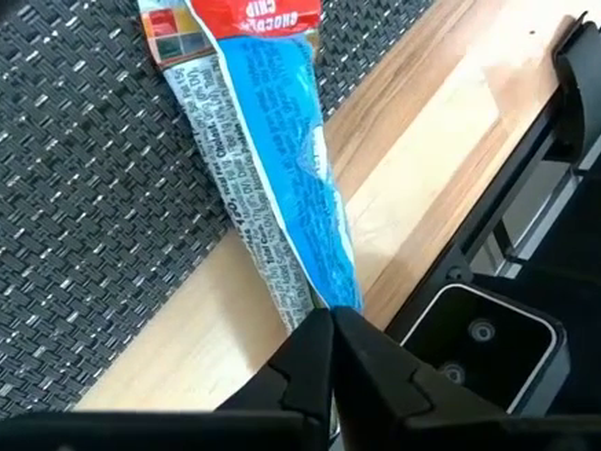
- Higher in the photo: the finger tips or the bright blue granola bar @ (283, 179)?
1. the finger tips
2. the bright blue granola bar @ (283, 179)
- 2
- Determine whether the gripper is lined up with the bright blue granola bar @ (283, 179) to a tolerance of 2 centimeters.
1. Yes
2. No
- 2
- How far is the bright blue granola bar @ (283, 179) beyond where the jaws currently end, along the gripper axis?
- 0.4 inches
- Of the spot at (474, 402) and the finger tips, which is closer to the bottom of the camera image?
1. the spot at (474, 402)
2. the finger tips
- 1
